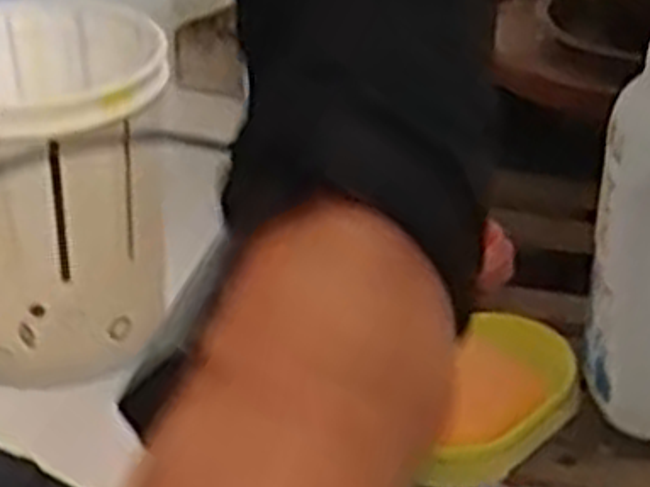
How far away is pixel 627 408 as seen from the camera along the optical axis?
0.583m

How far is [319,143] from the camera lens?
0.288 metres

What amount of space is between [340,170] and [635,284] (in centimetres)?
30.4

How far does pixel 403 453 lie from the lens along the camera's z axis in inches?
10.78

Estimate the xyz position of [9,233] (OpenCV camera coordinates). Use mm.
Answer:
(-266, -9, 1061)

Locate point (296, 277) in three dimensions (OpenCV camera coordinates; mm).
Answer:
(-6, 7, 271)

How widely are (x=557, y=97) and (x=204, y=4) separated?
887 millimetres

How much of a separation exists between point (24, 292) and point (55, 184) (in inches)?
4.41

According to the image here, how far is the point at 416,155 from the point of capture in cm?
29.4

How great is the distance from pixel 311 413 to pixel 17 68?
100.9 cm

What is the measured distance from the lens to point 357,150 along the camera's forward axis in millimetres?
288

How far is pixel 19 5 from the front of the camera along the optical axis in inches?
47.47

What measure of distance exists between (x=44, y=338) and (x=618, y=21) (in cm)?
58.8

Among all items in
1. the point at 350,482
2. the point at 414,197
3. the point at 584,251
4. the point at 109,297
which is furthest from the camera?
the point at 109,297

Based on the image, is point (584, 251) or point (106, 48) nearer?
point (584, 251)

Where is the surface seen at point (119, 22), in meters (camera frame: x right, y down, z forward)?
(-0.195, -0.210, 1.187)

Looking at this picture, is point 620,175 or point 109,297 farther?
point 109,297

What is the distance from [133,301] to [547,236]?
51.3 cm

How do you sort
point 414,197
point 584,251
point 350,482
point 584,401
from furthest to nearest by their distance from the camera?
1. point 584,251
2. point 584,401
3. point 414,197
4. point 350,482

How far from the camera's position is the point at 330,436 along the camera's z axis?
25.8 centimetres

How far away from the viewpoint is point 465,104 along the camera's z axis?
1.006ft

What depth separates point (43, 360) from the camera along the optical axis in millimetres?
1145

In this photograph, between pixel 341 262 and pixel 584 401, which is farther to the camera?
pixel 584 401
